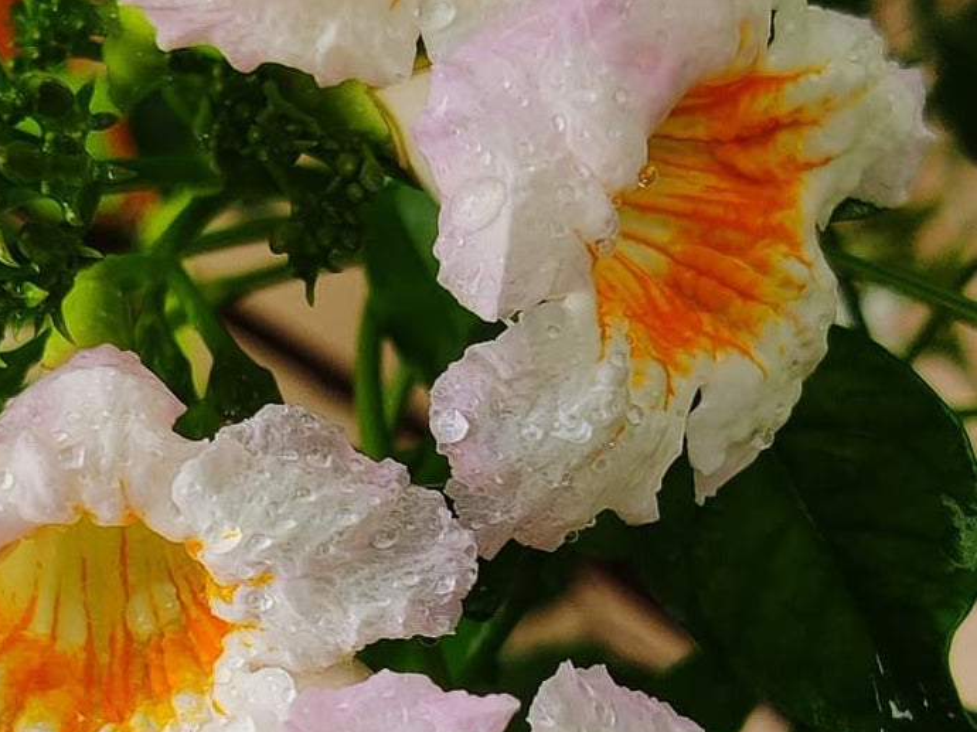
Which of pixel column 541, row 517 and the green stem near column 370, row 387 is at the front, depth-wise?
[A] the green stem near column 370, row 387 [B] pixel column 541, row 517
Answer: B
How much distance lies between pixel column 803, row 266 and the green stem near column 370, row 387, point to point?
[A] 8.0 centimeters [B] 17.1 centimeters
Answer: A
Could you estimate how far pixel column 935, row 486 is from the camera?
[A] 13.8 centimeters [B] 22.5 centimeters
Answer: B
How far back from the lens is pixel column 67, row 602?
[A] 35.9 centimeters [B] 21.5 centimeters
Answer: B
How far back from the lens is pixel column 803, row 266?
[A] 20.2 centimeters [B] 12.1 centimeters
Answer: A
